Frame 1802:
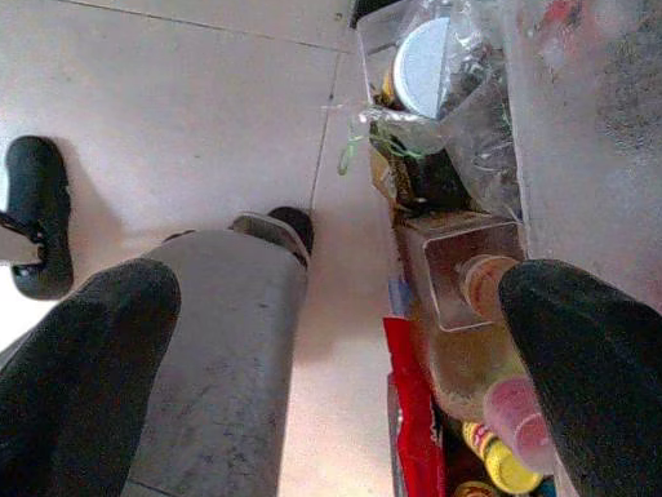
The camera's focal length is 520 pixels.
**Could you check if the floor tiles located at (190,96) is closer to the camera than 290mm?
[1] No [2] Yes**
[1] No

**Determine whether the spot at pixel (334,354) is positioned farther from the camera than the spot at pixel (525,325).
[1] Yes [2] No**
[1] Yes

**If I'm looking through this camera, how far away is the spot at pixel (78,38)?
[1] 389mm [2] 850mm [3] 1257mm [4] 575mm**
[4] 575mm

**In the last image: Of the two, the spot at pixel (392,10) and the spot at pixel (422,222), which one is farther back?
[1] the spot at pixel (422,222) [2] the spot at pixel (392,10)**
[2] the spot at pixel (392,10)

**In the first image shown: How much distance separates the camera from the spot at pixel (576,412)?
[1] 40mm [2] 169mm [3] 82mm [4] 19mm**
[3] 82mm

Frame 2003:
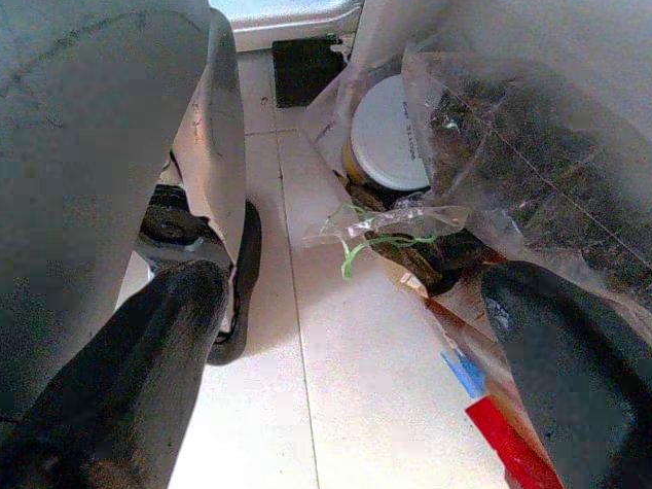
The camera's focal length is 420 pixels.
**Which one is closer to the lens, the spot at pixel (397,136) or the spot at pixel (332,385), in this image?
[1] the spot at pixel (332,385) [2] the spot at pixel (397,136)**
[2] the spot at pixel (397,136)

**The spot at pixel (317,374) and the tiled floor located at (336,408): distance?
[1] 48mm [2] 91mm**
[1] 48mm

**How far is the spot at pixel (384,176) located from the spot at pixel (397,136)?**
26mm

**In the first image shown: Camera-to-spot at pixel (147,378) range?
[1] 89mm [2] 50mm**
[1] 89mm

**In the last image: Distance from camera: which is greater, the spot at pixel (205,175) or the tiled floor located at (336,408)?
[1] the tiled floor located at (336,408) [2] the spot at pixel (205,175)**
[1] the tiled floor located at (336,408)

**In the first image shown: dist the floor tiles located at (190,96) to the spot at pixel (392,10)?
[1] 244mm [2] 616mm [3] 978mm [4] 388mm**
[1] 244mm

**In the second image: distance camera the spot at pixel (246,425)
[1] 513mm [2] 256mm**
[1] 513mm

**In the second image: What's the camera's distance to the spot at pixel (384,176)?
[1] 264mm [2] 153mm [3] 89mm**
[1] 264mm

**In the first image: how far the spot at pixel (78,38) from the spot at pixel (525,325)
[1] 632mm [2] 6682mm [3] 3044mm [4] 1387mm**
[1] 632mm

